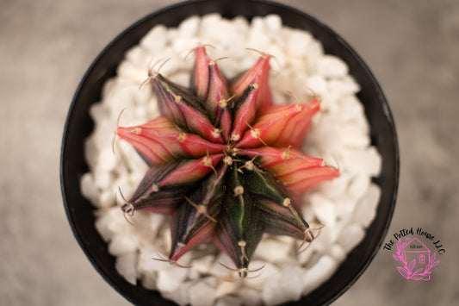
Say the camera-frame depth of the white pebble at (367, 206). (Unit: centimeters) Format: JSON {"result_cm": 13}
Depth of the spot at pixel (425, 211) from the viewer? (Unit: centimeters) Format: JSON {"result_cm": 16}
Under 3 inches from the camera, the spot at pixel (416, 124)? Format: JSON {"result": false}
